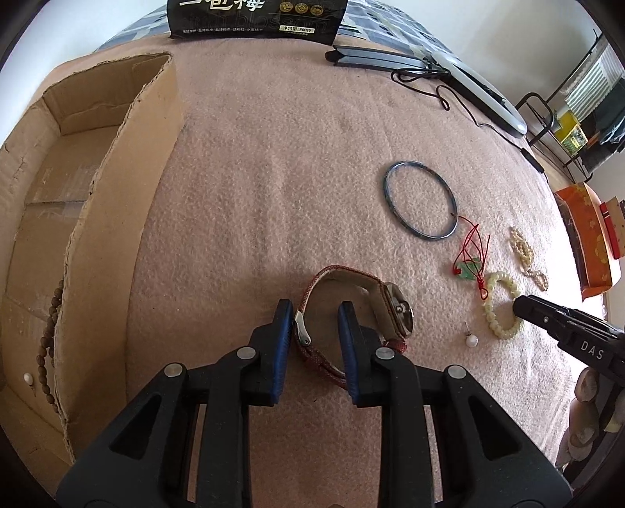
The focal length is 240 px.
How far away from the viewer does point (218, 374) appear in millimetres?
64

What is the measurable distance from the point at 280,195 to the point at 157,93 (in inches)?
3.79

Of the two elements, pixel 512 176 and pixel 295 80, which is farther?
pixel 512 176

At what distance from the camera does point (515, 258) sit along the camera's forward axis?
0.575ft

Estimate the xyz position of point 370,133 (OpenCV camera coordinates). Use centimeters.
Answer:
(4.8, -9.5, 18.3)

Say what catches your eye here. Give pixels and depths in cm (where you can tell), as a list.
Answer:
- brown bead string [50,344]
- cardboard box [113,219]: 7.6 cm
- small pearl [27,378]
- bed [273,156]: 15.3 cm
- watch [363,308]: 12.7 cm

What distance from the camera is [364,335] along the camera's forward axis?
89 millimetres

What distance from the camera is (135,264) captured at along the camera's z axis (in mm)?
108

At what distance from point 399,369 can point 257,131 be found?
0.17 meters

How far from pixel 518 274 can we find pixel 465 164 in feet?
0.41

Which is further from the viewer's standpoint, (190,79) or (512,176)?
(512,176)

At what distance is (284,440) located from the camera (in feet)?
0.30

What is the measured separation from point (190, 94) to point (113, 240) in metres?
0.16

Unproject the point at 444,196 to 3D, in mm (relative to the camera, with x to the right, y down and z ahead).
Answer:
(108, -41, 176)

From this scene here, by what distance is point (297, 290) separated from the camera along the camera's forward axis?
0.406ft

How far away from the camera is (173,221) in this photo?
12.2 centimetres

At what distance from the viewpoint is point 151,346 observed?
95mm

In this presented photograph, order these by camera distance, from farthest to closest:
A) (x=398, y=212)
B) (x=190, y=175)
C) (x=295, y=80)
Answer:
1. (x=295, y=80)
2. (x=398, y=212)
3. (x=190, y=175)
